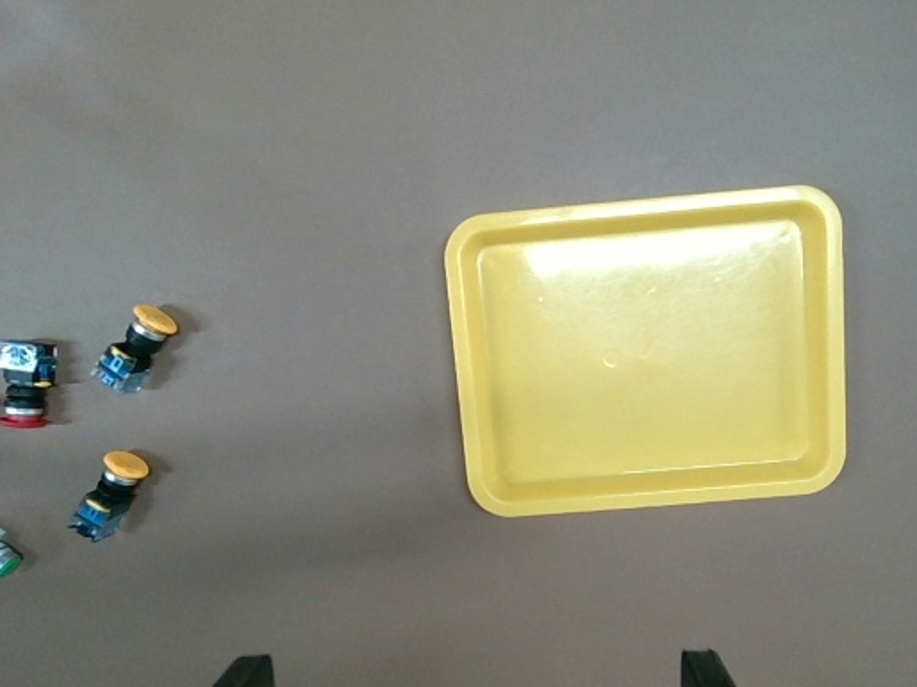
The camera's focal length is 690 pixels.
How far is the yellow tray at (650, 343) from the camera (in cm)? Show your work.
Actual size ≈ 33.0 cm
Edges: (458, 368), (842, 336)
Apparent size = √((842 - 458)² + (368 - 336)²) = 385 px
Distance = focal length × actual size / apparent size = 690 × 33.0 / 385 = 59.1 cm
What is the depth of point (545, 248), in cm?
60.4
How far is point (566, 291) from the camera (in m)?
0.609
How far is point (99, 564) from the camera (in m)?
0.674
